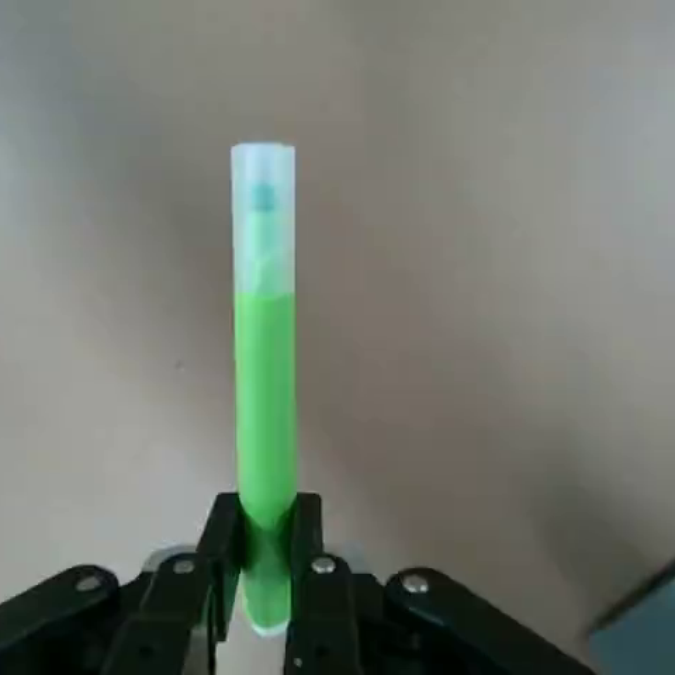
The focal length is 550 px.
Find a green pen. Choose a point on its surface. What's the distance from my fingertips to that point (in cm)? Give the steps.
Where the fingertips would meet: pixel (270, 522), depth ≈ 15.6 cm
Green pen: pixel (265, 366), depth ≈ 13.5 cm
Forward = object depth - fingertip depth = 13.5 - 15.6 = -2.1 cm
Right of the fingertips ≈ 0.0 cm
Down from the fingertips ≈ -4.5 cm
Straight-line distance = sqrt(forward^2 + right^2 + down^2) = sqrt((-2.1)^2 + 0.0^2 + (-4.5)^2) = 5.0 cm
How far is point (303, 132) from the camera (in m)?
0.34
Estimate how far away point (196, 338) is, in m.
0.35
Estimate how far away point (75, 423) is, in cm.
36.0
